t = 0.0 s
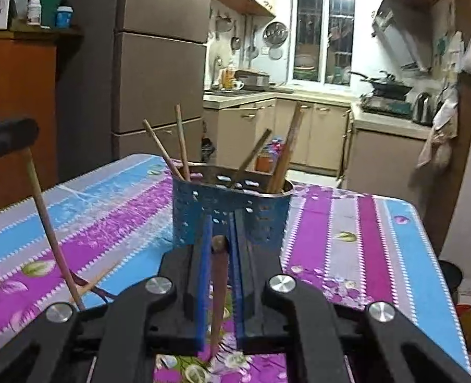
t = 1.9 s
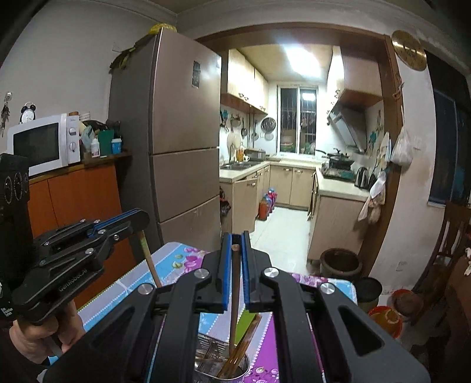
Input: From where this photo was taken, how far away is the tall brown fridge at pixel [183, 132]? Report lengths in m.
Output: Approximately 0.90 m
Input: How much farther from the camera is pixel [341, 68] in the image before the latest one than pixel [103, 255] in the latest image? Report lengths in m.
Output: 3.27 m
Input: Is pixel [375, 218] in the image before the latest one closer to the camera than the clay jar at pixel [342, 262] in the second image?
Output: Yes
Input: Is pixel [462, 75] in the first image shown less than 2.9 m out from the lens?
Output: Yes
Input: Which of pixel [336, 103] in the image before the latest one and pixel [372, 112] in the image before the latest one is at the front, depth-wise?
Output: Pixel [372, 112] in the image before the latest one
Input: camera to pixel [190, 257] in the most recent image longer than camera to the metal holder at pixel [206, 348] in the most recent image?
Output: Yes
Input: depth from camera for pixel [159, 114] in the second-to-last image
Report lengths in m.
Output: Approximately 1.18 m
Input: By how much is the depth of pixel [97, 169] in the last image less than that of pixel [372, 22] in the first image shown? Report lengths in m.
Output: 2.10 m
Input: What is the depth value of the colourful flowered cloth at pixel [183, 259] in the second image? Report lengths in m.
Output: Approximately 0.64 m
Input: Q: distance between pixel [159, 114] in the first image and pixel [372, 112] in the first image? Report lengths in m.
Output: Approximately 1.53 m
